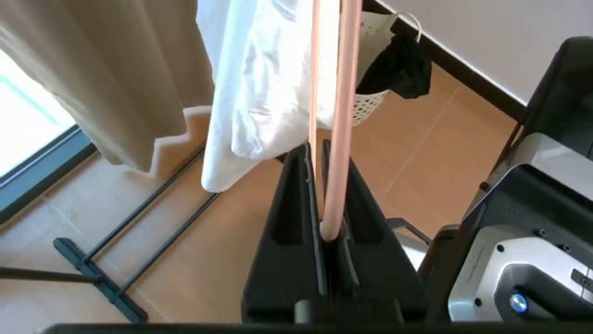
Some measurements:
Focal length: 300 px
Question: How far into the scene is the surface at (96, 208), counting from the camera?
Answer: ~107.8 cm

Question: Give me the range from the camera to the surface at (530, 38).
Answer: ~122.3 cm

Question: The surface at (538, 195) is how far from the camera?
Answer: ~35.1 cm

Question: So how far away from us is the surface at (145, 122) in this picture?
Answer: ~101.4 cm

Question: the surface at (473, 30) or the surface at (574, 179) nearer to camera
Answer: the surface at (574, 179)

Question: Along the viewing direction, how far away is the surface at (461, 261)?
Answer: ~31.6 cm

